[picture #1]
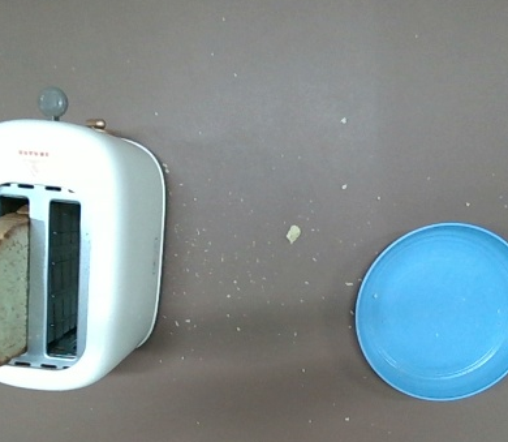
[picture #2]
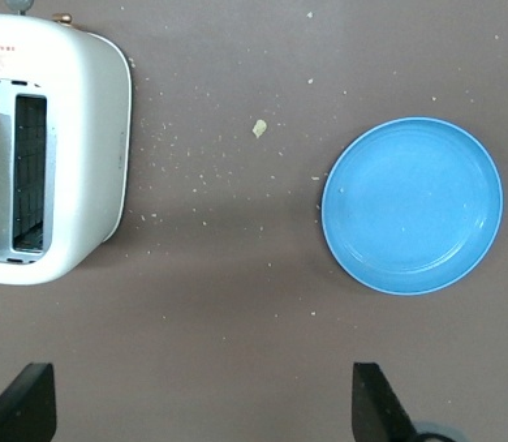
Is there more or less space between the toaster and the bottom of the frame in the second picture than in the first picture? More
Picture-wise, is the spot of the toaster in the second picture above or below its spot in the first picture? Above
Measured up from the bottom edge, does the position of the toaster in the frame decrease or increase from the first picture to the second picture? Increase
